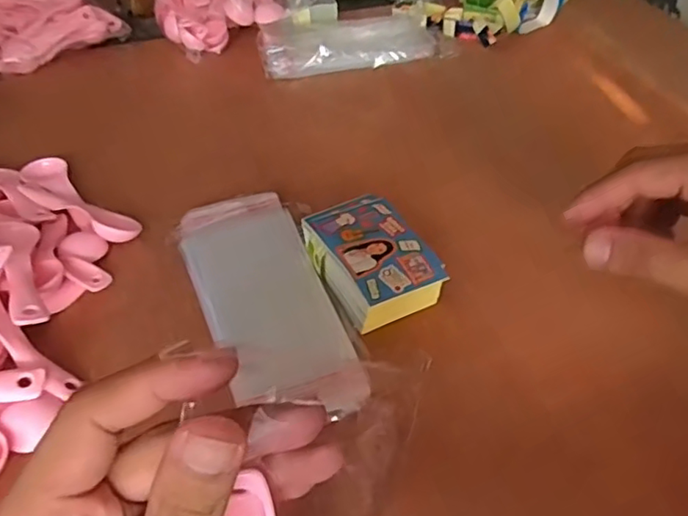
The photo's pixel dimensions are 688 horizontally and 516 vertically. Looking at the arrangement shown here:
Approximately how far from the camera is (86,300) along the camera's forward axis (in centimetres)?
43.7

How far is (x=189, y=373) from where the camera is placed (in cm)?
17.5

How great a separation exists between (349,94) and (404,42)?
123 millimetres

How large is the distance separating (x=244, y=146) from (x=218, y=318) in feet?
0.826

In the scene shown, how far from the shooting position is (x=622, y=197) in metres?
0.276

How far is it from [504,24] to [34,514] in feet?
2.597

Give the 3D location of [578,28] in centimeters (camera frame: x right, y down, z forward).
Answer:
(32.7, -32.1, 79.8)

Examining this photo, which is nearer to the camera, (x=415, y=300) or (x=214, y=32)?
(x=415, y=300)

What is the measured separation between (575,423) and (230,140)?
1.426 feet

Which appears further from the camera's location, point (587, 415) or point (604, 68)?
point (604, 68)

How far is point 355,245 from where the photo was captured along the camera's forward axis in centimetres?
41.6

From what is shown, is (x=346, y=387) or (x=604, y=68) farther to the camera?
(x=604, y=68)

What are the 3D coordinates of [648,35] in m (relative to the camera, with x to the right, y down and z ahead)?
(0.434, -0.317, 0.806)

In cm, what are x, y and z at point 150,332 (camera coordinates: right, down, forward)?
(-13.3, 5.2, 42.2)

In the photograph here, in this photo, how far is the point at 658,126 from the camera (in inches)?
23.73

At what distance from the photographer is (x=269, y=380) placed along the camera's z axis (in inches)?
14.55

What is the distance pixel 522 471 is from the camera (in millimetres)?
329

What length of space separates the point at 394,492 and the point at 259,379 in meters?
0.107

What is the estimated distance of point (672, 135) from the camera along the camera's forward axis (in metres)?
0.585

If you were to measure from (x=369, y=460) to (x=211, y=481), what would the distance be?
0.187 m

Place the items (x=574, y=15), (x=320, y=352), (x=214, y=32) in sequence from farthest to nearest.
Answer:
(x=574, y=15)
(x=214, y=32)
(x=320, y=352)

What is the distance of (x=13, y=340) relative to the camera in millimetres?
383

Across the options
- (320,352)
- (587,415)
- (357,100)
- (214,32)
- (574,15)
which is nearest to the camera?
(587,415)
